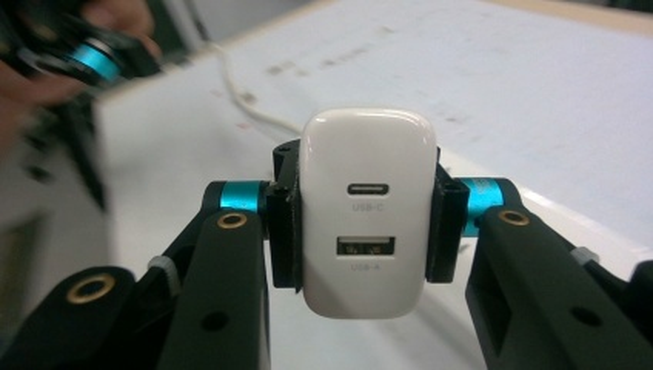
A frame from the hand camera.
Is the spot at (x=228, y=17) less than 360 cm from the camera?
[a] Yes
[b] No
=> [a] Yes
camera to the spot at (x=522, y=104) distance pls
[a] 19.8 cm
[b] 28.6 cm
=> [b] 28.6 cm
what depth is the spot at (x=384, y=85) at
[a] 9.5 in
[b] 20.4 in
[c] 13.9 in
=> [c] 13.9 in
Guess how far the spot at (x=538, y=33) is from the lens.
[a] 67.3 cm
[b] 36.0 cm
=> [b] 36.0 cm
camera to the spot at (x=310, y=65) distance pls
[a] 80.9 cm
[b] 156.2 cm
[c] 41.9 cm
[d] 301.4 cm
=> [c] 41.9 cm
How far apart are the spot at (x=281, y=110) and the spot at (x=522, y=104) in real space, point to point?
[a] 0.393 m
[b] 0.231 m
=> [b] 0.231 m
